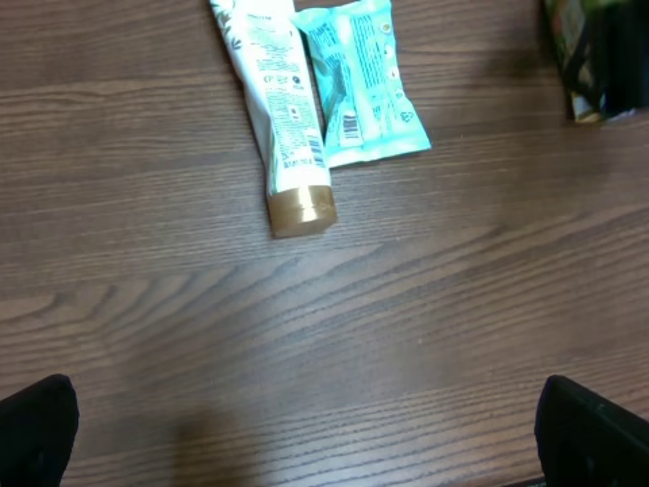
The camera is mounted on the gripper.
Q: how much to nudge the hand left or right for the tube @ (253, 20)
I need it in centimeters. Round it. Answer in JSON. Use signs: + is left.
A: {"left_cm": 4}
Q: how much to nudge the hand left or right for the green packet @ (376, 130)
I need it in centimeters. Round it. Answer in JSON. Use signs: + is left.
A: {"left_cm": -6}
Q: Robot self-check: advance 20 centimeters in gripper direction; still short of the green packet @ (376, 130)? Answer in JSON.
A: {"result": true}
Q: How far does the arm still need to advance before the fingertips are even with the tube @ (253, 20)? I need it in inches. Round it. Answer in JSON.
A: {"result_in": 12}
